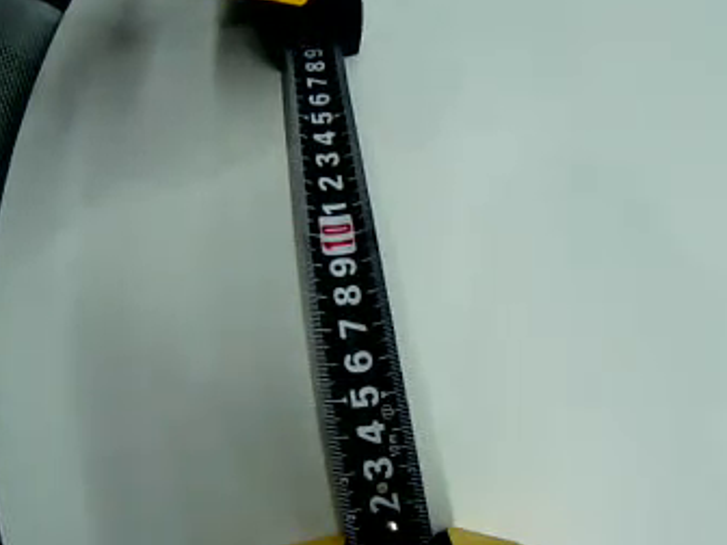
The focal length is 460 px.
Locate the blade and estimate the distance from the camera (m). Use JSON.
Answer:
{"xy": [351, 325], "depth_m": 0.126}

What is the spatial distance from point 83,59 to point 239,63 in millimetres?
119

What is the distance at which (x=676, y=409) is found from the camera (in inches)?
4.80

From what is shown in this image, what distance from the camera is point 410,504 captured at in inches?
4.17

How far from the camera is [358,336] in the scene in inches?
4.91

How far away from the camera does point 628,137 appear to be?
16.0cm

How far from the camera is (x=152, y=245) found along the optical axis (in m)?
0.162

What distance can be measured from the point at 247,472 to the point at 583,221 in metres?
0.141

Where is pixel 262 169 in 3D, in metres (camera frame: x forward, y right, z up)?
(0.168, -0.038, 0.039)

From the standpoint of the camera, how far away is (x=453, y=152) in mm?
163

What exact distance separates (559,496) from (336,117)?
142 millimetres

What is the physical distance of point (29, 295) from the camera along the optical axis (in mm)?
162

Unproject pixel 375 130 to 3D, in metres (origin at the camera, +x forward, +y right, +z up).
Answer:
(0.169, 0.004, 0.054)

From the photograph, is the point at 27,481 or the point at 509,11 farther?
the point at 509,11

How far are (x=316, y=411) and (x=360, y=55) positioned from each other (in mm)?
147

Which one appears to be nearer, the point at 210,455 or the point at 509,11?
the point at 210,455

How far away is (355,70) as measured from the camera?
0.182 m

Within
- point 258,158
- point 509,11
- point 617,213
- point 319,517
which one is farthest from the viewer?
point 509,11
